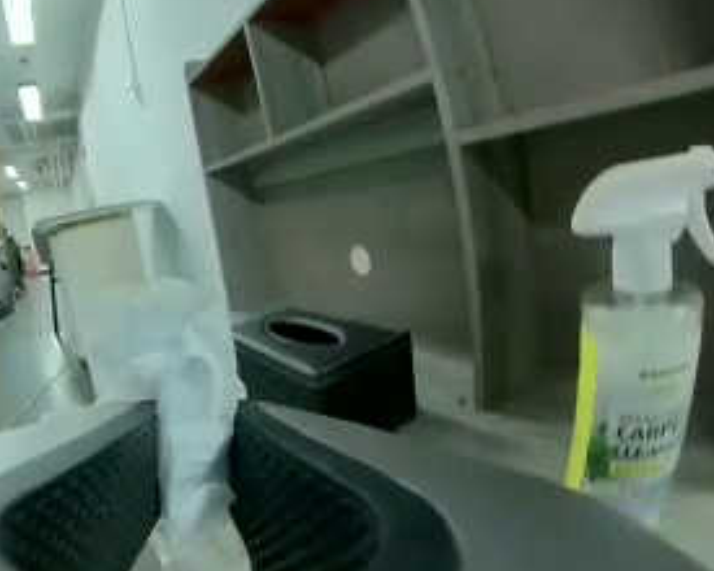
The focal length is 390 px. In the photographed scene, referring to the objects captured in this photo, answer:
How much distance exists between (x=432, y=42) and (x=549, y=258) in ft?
0.852

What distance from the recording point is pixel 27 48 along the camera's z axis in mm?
2124

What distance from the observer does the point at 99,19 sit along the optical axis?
1.728 m

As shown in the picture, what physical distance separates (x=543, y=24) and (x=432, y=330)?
0.410 metres

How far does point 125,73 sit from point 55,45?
6.205 feet

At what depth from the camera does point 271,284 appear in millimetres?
889

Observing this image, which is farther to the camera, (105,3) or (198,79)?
(105,3)

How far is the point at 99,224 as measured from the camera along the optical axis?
1.022 m

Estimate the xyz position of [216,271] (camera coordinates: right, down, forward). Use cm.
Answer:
(-43.7, -3.9, 119.9)

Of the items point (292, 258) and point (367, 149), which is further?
point (292, 258)

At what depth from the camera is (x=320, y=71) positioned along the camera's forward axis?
1.976 feet

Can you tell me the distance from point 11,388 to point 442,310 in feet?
5.976

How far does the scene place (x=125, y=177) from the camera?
6.461 feet

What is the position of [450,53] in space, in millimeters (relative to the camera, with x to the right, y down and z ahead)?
(100, -211, 348)

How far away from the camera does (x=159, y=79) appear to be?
1187mm

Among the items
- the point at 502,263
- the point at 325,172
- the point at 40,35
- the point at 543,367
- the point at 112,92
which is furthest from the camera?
the point at 40,35

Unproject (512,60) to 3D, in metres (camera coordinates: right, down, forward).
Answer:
(0.183, -0.230, 0.401)

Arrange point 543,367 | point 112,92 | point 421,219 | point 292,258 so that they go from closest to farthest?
1. point 543,367
2. point 421,219
3. point 292,258
4. point 112,92

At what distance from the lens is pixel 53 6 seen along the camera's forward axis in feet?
5.952

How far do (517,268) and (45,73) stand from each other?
4388 mm

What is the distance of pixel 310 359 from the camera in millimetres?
360

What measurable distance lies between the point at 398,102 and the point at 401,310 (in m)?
0.322

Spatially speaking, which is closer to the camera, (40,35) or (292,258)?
(292,258)
